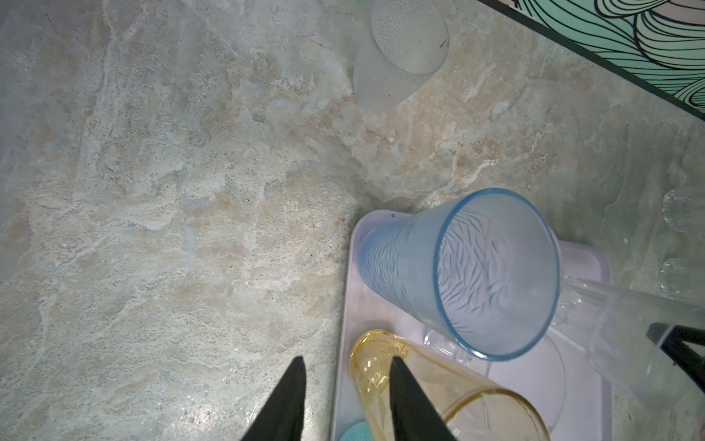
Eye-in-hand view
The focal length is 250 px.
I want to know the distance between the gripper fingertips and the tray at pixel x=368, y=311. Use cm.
16.3 centimetres

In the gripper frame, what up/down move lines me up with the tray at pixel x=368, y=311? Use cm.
9.8 centimetres down

